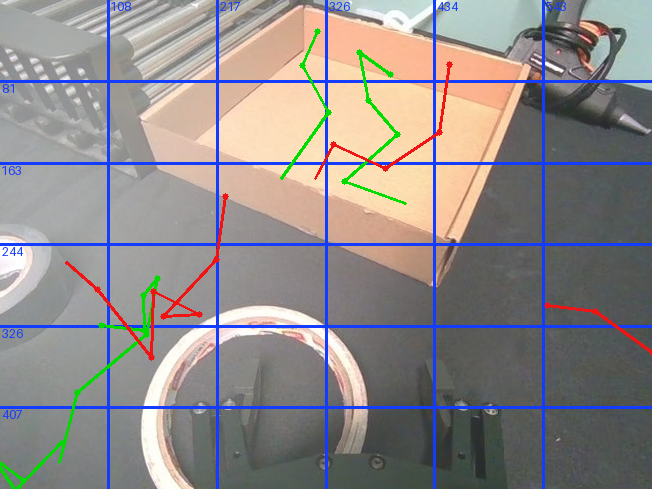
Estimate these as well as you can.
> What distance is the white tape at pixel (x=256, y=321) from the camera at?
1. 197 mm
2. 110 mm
1
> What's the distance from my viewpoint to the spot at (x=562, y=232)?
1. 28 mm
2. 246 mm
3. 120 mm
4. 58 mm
2
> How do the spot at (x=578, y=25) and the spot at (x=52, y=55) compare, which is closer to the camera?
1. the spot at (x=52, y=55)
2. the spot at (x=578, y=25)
1
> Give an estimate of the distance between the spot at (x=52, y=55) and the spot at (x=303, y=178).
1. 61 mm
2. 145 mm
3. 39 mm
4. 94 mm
2
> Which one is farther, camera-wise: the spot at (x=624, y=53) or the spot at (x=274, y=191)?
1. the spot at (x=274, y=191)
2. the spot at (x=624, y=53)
2
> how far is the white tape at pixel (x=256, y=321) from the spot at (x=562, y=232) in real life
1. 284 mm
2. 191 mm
2
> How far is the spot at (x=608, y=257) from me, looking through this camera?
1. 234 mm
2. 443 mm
1
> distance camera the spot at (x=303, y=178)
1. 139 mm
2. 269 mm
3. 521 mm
2
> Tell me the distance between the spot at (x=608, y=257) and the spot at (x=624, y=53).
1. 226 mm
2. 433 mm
1
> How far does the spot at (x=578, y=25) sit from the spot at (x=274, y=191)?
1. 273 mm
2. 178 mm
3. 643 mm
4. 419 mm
1
